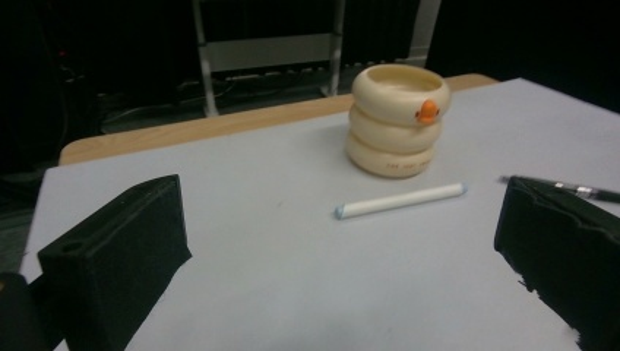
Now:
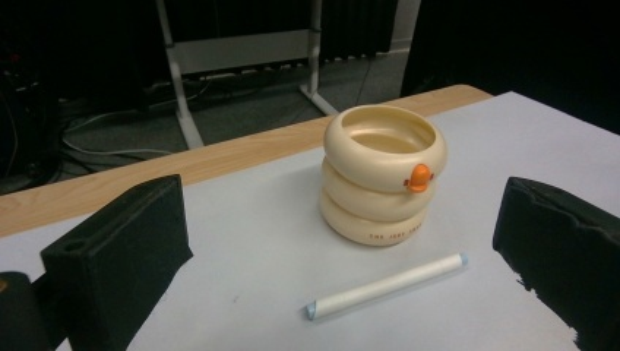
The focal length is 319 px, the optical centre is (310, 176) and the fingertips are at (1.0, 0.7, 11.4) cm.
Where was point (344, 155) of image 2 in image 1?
[367, 95]
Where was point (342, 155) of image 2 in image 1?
[366, 96]
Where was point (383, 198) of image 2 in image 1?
[399, 130]
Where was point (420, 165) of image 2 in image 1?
[428, 101]
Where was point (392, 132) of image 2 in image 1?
[407, 86]
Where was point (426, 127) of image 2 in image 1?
[434, 82]
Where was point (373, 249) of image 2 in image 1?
[390, 180]
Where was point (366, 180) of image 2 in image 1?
[385, 114]
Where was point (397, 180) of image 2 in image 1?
[410, 112]
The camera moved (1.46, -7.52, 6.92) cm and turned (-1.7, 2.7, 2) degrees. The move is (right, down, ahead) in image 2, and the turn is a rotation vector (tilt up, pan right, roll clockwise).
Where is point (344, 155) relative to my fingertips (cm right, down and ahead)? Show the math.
Match in image 1: (367, 95)
Lens distortion: small
Without the rotation = (367, 95) rotated by (1.7, -2.7, -2) degrees = (349, 84)
Shift in y = 84 - 155 = -71 px
Pixels from centre = 84 - 176 = -92 px
Depth = (focal length * move down - pixels from centre * move ahead) / shift = (319 * (-7.52) - (-92) * 6.92) / (-71) = (-2398.88 - (-636.64)) / (-71) = -1762.24 / (-71) = 24.8 cm
Right of the camera = (x - centre x) * depth / focal length = (344 - 310) * 24.8 / 319 = 2.6 cm
Down from the camera = (y - centre y) * depth / focal length = (155 - 176) * 24.8 / 319 = -1.6 cm
Offset = (right, down, depth) - fingertips = (2.6, -1.6, 24.8) - (1.0, 0.7, 11.4) = (1.6, -2.3, 13.4) cm
Would closing now pinch that exact spot? no
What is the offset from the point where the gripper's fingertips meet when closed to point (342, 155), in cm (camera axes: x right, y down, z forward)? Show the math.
Match in image 1: (366, 96)
Lens distortion: small
Without the rotation = (366, 96) rotated by (1.7, -2.7, -2) degrees = (348, 85)
Shift in y = 85 - 155 = -70 px
Pixels from centre = 85 - 176 = -91 px
Depth = (focal length * move down - pixels from centre * move ahead) / shift = (319 * (-7.52) - (-91) * 6.92) / (-70) = (-2398.88 - (-629.72)) / (-70) = -1769.16 / (-70) = 25.3 cm
Right of the camera = (x - centre x) * depth / focal length = (342 - 310) * 25.3 / 319 = 2.5 cm
Down from the camera = (y - centre y) * depth / focal length = (155 - 176) * 25.3 / 319 = -1.7 cm
Offset = (right, down, depth) - fingertips = (2.5, -1.7, 25.3) - (1.0, 0.7, 11.4) = (1.5, -2.4, 13.9) cm
Would closing now pinch that exact spot? no
